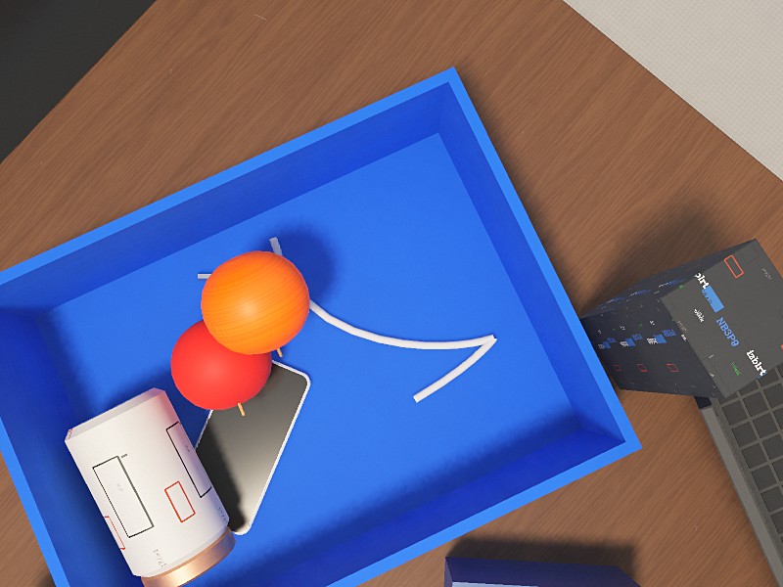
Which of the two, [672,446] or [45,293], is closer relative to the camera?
[45,293]

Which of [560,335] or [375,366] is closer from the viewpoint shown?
[560,335]

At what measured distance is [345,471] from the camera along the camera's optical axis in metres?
0.625

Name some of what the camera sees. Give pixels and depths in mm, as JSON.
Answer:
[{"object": "box", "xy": [694, 326], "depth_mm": 438}]

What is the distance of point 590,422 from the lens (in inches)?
23.20

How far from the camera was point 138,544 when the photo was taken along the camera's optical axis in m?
0.537

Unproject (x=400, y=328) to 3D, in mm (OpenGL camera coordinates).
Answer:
(8, -30, -638)

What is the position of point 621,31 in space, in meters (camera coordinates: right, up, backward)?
(0.418, 0.477, -1.359)

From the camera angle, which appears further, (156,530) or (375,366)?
(375,366)

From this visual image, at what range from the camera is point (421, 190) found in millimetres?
650

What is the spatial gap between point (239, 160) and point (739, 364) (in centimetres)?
43.2

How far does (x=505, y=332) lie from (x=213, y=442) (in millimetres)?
262

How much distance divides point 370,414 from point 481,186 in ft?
0.692

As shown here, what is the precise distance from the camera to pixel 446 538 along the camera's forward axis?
0.506 meters

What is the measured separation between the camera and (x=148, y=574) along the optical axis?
543 millimetres

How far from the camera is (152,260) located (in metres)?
0.636

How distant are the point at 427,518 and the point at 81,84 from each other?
477 mm

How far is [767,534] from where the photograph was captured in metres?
0.440
